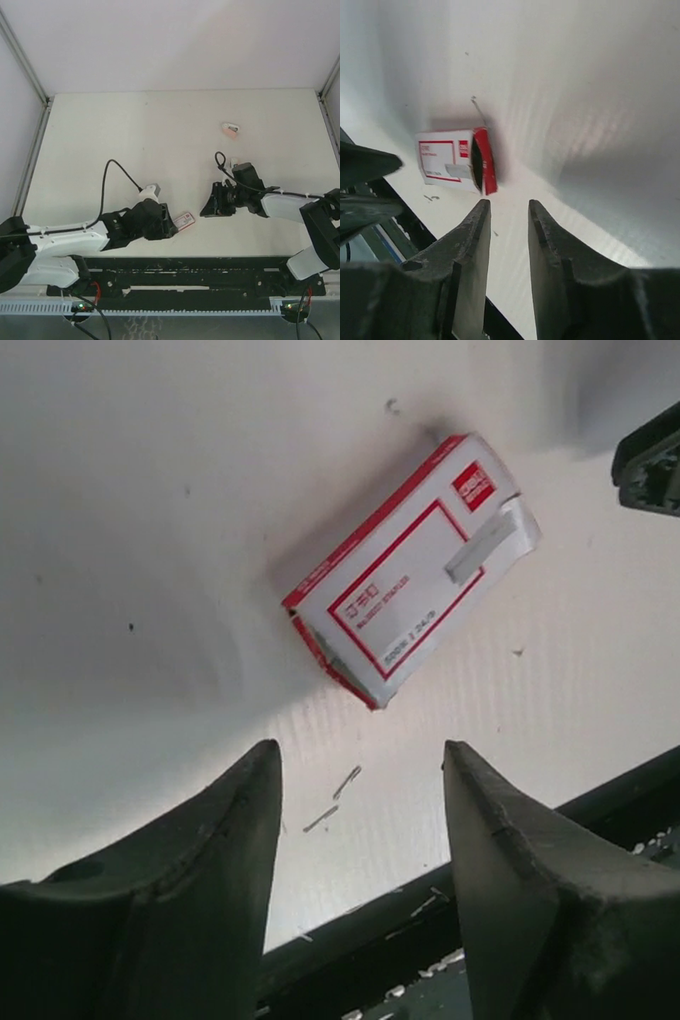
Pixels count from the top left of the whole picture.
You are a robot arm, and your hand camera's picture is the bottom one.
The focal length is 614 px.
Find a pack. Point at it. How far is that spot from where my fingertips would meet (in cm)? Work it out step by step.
Where the fingertips would meet: at (361, 757), depth ≈ 14.9 cm
Pack: at (409, 573), depth ≈ 15.9 cm
Forward = object depth − fingertip depth = 15.9 − 14.9 = 1.0 cm
Right of the fingertips ≈ 1.2 cm
Down from the fingertips ≈ -4.6 cm
Distance = √(forward² + right² + down²) = √(1.0² + 1.2² + (-4.6)²) = 4.9 cm
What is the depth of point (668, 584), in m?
0.239
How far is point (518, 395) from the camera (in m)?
0.180
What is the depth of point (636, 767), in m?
0.263
